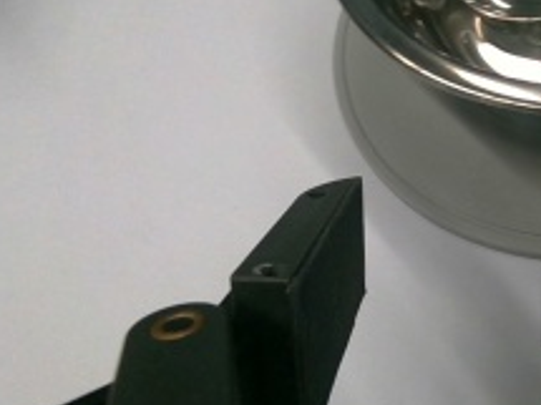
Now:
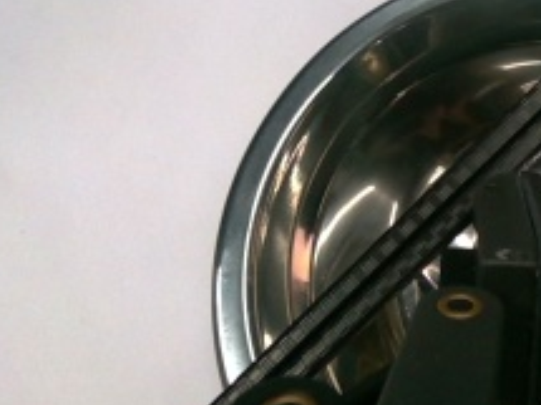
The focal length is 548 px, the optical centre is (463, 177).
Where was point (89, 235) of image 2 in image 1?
[179, 5]
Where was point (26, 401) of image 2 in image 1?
[131, 117]
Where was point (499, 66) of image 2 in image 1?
out of view
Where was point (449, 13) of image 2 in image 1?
out of view
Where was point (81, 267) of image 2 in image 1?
[173, 27]
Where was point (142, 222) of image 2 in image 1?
out of view
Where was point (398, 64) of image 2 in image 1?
out of view
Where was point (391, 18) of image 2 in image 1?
out of view
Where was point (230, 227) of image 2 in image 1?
out of view
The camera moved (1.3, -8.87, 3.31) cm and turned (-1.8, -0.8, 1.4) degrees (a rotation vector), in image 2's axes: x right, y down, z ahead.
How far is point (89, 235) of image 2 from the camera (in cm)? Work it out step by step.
Match in image 1: (179, 5)
Lens distortion: small
With the camera's turn undone = (179, 5) rotated by (1.8, 0.8, -1.4) degrees = (181, -6)
Parallax in y = -6 - 235 = -241 px
Pixels from centre = -6 - 177 = -183 px
Depth = (focal length * move down - pixels from centre * move ahead) / parallax = (548 * (-8.87) - (-183) * 3.31) / (-241) = (-4860.76 - (-605.73)) / (-241) = -4255.03 / (-241) = 17.7 cm
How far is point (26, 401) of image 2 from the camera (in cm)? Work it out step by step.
Match in image 1: (131, 117)
Lens distortion: small
With the camera's turn undone = (131, 117) rotated by (1.8, 0.8, -1.4) degrees = (139, 108)
Parallax in y = 108 - 401 = -293 px
Pixels from centre = 108 - 177 = -69 px
Depth = (focal length * move down - pixels from centre * move ahead) / parallax = (548 * (-8.87) - (-69) * 3.31) / (-293) = (-4860.76 - (-228.39)) / (-293) = -4632.37 / (-293) = 15.8 cm
